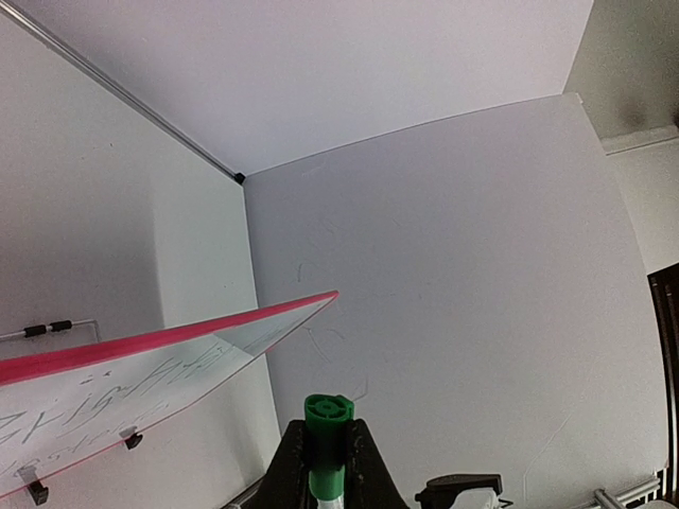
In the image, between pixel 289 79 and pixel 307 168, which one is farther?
pixel 307 168

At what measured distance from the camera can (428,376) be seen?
75.7 cm

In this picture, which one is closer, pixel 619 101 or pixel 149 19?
pixel 149 19

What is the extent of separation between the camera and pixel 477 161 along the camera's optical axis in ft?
2.732

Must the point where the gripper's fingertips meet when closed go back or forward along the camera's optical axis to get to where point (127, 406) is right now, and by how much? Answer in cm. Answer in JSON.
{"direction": "forward", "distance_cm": 9.7}

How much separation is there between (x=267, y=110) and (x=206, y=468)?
0.704 meters

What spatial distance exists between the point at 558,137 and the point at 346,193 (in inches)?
23.18

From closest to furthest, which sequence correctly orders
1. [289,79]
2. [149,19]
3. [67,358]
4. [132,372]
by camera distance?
[67,358] → [132,372] → [149,19] → [289,79]

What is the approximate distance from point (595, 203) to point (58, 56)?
112.7 cm

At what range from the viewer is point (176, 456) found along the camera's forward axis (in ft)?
1.463

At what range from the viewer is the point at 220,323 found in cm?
17.9

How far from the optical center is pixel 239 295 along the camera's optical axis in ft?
2.569

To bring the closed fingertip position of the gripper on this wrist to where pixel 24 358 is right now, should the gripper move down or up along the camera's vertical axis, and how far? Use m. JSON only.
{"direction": "up", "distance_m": 0.020}

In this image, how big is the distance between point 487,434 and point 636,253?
1.870 ft

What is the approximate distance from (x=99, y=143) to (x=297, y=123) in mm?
461

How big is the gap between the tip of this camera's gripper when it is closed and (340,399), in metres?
0.011

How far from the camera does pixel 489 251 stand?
78.1 centimetres

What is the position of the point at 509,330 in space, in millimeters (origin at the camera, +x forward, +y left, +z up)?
(730, -402, -185)

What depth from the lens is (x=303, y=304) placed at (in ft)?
0.998

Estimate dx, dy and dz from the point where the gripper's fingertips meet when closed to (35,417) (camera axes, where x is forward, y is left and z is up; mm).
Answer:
(2, 114, -13)

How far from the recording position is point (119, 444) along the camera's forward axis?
0.355m

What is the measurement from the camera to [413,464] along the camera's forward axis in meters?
0.715

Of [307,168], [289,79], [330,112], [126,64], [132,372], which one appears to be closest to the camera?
[132,372]

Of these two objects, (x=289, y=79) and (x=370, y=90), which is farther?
(x=370, y=90)

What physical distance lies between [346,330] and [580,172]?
716 mm

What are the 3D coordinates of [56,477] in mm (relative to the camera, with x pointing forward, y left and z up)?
(253, 293, -245)

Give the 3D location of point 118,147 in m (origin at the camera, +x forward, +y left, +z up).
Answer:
(0.494, 0.339, 0.160)
